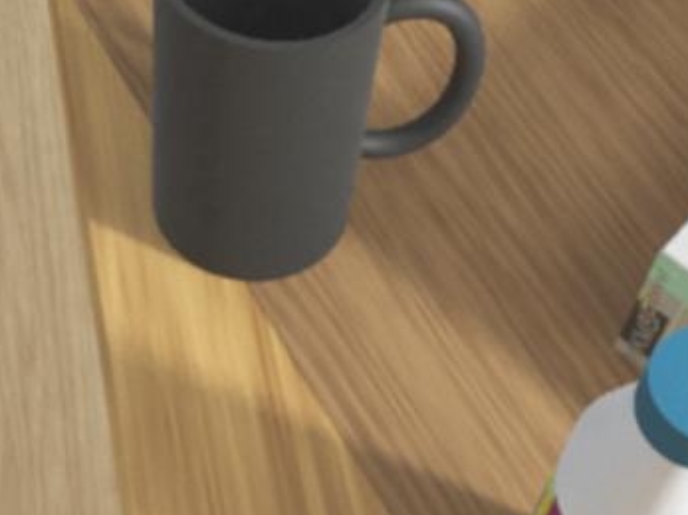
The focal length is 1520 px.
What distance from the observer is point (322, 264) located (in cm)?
50.6

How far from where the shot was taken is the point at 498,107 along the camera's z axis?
1.810 feet

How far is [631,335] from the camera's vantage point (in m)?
0.487

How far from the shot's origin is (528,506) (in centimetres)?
46.4

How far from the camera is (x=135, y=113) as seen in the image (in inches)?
21.01

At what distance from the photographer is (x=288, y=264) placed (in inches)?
19.49

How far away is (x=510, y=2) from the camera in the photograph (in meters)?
0.582
